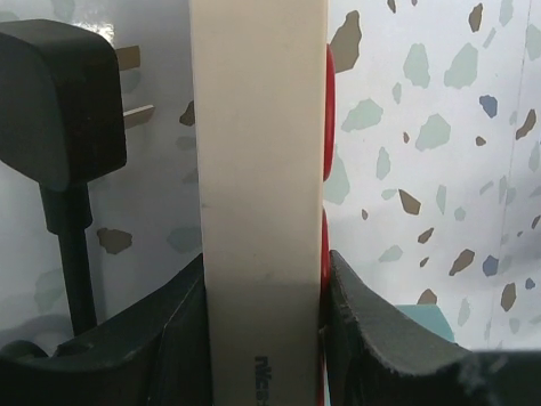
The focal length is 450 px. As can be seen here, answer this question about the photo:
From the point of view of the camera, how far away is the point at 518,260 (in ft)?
0.836

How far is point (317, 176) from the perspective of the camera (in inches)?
3.81

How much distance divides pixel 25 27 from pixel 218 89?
0.052 m

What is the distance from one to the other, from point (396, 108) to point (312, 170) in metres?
0.103

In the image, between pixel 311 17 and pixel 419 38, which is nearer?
pixel 311 17

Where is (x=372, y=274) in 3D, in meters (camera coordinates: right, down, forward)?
(0.047, 0.032, 0.202)

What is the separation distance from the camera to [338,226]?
0.609 feet

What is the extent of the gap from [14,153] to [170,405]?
7.3 cm

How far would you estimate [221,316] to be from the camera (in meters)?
0.108

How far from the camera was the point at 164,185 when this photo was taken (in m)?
0.148

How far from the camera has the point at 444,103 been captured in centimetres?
19.5

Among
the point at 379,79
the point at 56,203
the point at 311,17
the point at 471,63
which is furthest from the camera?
the point at 471,63

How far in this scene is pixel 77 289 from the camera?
0.449 ft

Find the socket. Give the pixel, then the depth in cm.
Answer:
(261, 135), 9.3 cm

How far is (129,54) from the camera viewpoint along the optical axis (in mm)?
132

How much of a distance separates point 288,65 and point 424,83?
0.391ft

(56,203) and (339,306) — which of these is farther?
(56,203)

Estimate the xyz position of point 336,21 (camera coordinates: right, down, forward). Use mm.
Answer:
(24, -67, 160)
